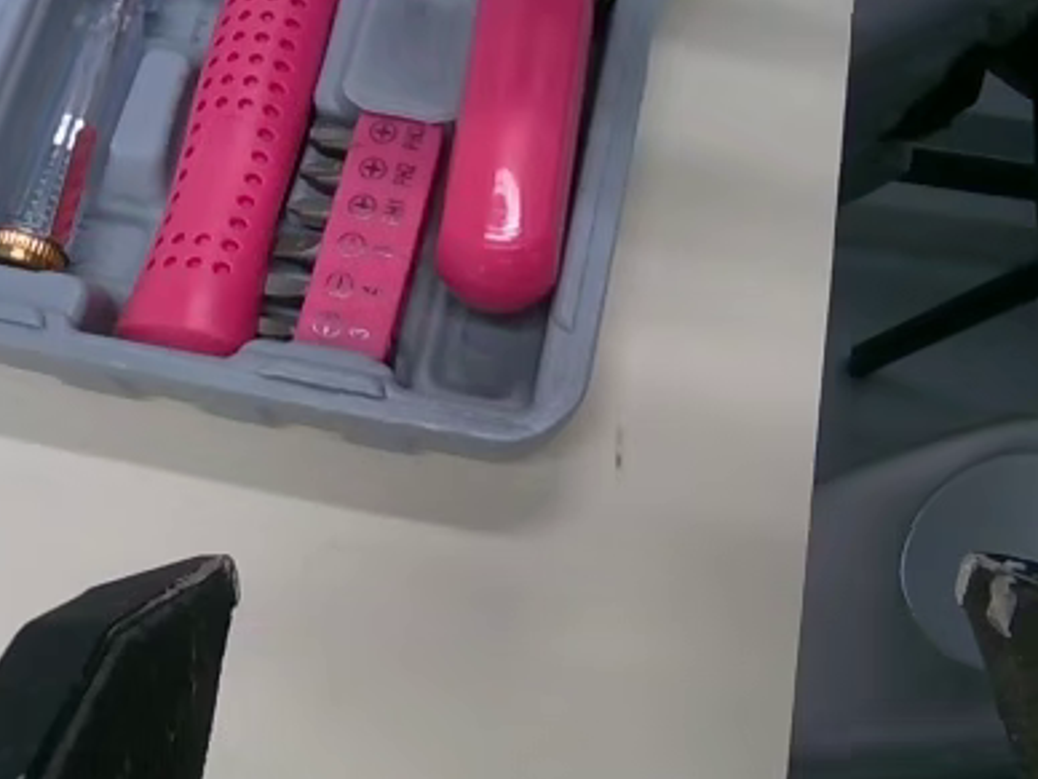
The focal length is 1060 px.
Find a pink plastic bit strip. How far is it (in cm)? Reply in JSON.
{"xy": [375, 231], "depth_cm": 18.2}
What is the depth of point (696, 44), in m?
0.216
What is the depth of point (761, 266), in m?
0.203
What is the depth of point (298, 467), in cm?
18.5
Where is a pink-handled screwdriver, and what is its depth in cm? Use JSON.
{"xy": [201, 282], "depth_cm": 17.5}
